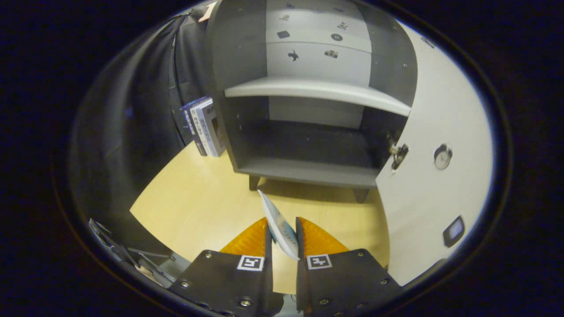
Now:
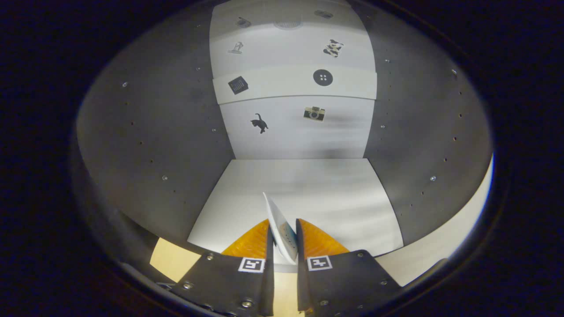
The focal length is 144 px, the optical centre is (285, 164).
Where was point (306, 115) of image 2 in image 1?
[325, 54]
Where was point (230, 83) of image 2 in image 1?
[277, 33]
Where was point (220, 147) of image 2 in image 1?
[262, 63]
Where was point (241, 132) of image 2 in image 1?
[278, 60]
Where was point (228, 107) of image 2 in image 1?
[273, 45]
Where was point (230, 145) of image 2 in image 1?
[266, 69]
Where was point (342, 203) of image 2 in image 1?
[353, 87]
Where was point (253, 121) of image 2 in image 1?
[289, 54]
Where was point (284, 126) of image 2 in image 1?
[310, 58]
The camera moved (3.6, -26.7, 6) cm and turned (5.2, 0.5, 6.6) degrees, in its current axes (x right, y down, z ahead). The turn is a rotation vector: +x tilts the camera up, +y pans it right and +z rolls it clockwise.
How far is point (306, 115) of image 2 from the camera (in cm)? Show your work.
In image 1: (325, 54)
Lens distortion: too large to triangulate
Estimated depth ~ 29.3 cm
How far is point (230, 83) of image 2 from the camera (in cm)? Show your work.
In image 1: (277, 33)
Lens distortion: too large to triangulate
Estimated depth ~ 25.9 cm
